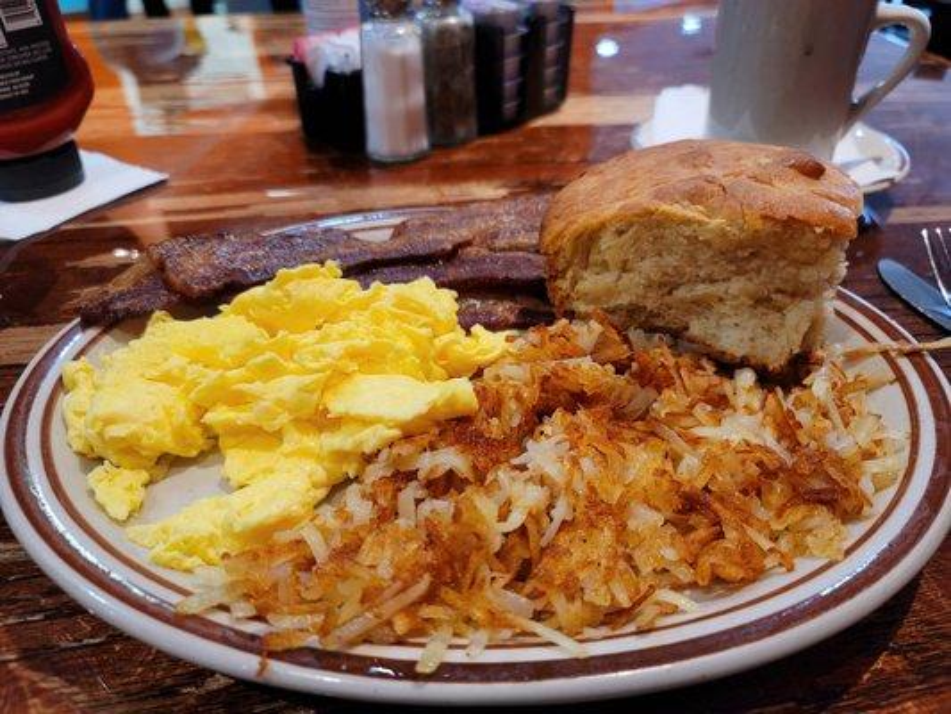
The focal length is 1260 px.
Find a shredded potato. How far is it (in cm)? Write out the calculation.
Position in the image: (577, 498)
Endpoints: (186, 606), (882, 423)
Size in pixels = √((882 - 186)² + (606 - 423)²) = 720 px
Actual size ≈ 20.3 cm
Distance = focal length · actual size / size in pixels = 1260 · 20.3 / 720 = 35.5 cm
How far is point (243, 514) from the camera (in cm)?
36.0
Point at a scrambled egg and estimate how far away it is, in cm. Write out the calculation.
Position in the image: (270, 402)
Endpoints: (91, 473), (498, 334)
Size in pixels = √((498 - 91)² + (473 - 334)²) = 430 px
Actual size ≈ 13.5 cm
Distance = focal length · actual size / size in pixels = 1260 · 13.5 / 430 = 39.6 cm
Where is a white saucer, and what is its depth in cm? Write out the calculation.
Position in the image: (848, 156)
Endpoints: (634, 127), (909, 166)
Size in pixels = √((909 - 634)² + (166 - 127)²) = 278 px
Actual size ≈ 12.9 cm
Distance = focal length · actual size / size in pixels = 1260 · 12.9 / 278 = 58.5 cm
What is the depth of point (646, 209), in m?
0.407
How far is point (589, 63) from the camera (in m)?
0.795
